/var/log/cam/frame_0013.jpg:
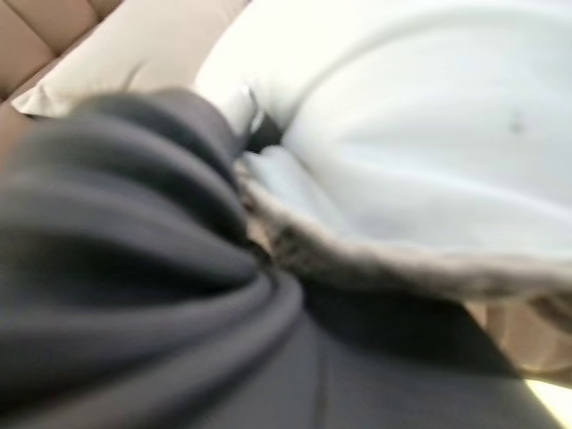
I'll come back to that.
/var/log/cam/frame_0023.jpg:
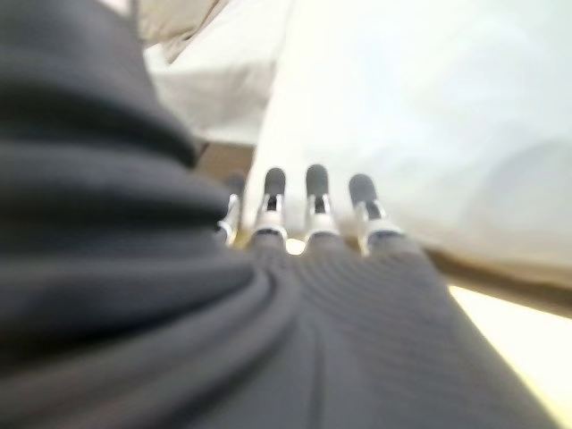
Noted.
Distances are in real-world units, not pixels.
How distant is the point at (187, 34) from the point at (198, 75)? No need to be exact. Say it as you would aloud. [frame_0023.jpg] eight centimetres
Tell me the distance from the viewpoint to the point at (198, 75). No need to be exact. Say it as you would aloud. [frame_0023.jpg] forty centimetres
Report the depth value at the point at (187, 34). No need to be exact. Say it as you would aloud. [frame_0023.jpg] forty-three centimetres
